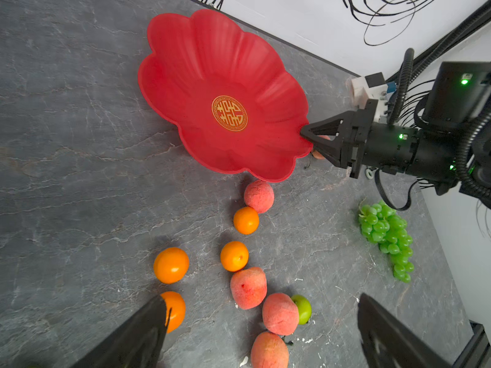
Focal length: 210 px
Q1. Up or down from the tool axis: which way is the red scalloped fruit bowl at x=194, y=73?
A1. You'd move up.

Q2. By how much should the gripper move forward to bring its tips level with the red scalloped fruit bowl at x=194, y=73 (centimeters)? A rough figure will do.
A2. The red scalloped fruit bowl at x=194, y=73: 28 centimeters.

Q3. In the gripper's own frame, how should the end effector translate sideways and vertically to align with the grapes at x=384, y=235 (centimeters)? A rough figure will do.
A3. You'd move 24 centimeters to the right and 18 centimeters down.

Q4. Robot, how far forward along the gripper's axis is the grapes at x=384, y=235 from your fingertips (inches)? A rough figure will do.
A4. Still 10 inches.

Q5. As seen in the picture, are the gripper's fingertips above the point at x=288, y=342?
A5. Yes.

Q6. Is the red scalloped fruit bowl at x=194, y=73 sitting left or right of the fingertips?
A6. From what I can see, left.

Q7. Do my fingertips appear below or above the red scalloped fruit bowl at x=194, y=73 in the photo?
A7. In the photo, the fingertips are below the red scalloped fruit bowl at x=194, y=73.

